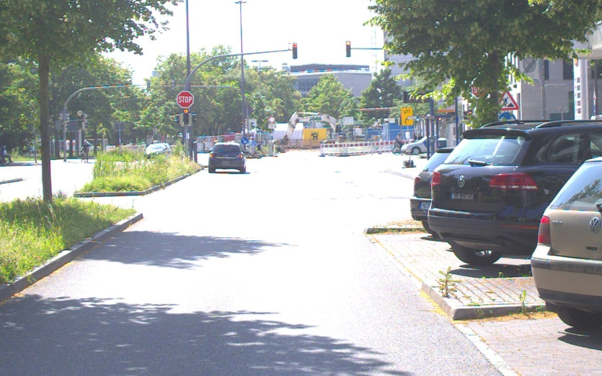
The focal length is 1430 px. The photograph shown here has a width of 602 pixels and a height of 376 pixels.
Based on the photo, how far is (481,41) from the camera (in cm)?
2408

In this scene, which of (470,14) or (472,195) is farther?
(470,14)

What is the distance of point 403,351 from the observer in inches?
413

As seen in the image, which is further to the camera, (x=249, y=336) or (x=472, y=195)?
(x=472, y=195)

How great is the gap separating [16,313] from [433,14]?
1325cm

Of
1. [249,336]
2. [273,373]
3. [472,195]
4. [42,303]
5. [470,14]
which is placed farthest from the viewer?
[470,14]

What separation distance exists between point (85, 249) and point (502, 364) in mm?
9451

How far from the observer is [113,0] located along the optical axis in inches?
954

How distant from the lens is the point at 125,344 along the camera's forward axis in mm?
10974

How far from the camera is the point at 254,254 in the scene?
19274mm

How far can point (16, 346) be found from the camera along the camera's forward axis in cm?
1071

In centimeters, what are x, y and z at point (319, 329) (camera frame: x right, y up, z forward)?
(15, -114, 1169)

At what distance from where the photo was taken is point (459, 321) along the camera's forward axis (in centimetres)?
1209

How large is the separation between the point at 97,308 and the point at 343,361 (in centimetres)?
378

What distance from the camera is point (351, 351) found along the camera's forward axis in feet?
34.4

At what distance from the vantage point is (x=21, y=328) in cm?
1174

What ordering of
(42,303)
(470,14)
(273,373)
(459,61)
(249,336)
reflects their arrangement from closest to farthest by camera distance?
(273,373) → (249,336) → (42,303) → (470,14) → (459,61)

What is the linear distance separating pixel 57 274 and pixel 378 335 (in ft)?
18.2

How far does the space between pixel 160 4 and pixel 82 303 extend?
11.6 meters

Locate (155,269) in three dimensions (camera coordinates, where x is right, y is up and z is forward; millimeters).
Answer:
(-1730, -959, 17102)

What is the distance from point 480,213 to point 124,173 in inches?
1086

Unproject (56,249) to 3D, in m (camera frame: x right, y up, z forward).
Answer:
(-2.94, -0.73, 17.27)
